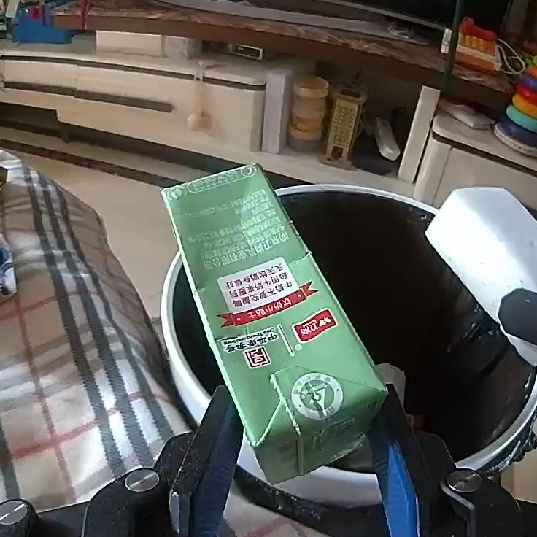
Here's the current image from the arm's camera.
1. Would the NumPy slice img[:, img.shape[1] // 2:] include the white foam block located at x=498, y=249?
yes
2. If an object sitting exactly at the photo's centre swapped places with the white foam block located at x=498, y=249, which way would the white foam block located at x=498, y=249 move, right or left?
left
